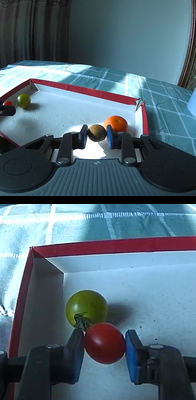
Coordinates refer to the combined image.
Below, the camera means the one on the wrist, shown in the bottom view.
A grasp on the green tomato seen at column 86, row 305 requires a jaw opening of about 3.4 centimeters.
Given the red-rimmed white tray seen at column 147, row 243 and the red cherry tomato seen at column 104, row 343, the farther one from the lens is the red-rimmed white tray.
From where the picture was taken, the green tomato seen at column 86, row 305 is about 19.6 centimeters away.
